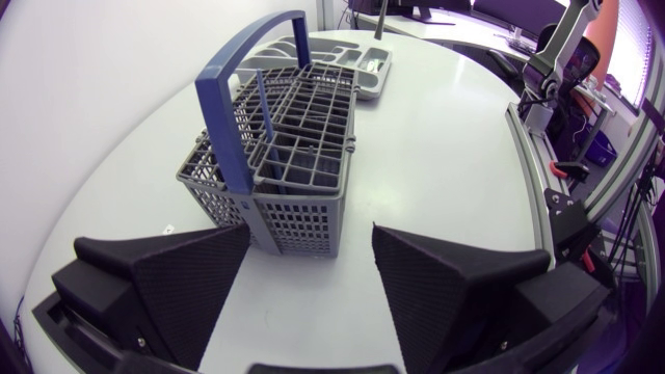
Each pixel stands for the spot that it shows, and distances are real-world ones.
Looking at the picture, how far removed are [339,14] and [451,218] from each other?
1536 mm

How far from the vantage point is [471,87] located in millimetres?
521

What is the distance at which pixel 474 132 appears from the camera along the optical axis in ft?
1.275

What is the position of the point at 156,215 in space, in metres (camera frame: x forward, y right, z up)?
(0.294, -0.257, -0.071)

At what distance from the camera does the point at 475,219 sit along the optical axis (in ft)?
0.871

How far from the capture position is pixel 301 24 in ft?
0.820

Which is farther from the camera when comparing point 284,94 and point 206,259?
point 284,94

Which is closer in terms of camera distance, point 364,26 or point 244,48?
point 244,48

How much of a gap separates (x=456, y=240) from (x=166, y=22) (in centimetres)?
82.9

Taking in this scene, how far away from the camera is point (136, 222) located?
0.283 meters

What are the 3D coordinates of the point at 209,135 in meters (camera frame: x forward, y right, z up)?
(0.133, -0.070, 0.021)

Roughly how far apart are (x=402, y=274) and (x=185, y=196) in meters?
0.343

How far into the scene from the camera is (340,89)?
0.264 m

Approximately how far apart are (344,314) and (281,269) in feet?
0.279

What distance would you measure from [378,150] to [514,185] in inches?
9.78

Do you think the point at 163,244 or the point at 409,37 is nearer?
the point at 163,244

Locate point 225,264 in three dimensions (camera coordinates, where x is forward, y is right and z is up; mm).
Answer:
(79, -37, -36)

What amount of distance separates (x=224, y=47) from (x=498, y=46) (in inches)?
58.32

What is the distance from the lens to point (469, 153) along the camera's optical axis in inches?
13.79

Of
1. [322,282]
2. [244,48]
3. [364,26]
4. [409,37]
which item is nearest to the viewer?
[244,48]

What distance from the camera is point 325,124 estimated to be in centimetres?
21.2

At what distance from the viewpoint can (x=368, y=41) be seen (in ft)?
2.555

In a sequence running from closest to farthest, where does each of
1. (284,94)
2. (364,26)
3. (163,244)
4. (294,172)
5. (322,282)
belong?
(163,244) → (294,172) → (322,282) → (284,94) → (364,26)
